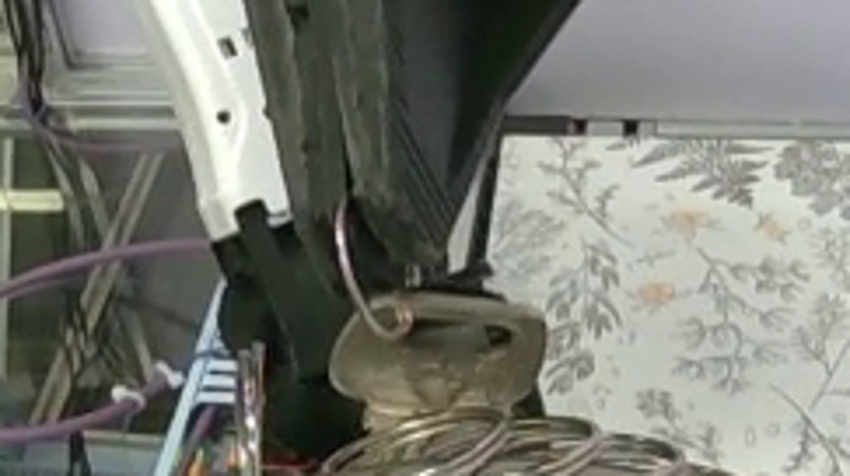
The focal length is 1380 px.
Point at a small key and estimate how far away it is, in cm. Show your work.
Pixel: (473, 351)
Edge pixels: (329, 369), (544, 340)
Size in pixels = sqrt((544 - 329)**2 + (369 - 340)**2) = 217 px
True size ~ 2.5 cm
Depth = focal length * true size / size in pixels = 1380 * 2.5 / 217 = 15.9 cm
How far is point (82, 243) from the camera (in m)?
0.788
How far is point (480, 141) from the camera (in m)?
0.165
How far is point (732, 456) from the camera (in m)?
0.608
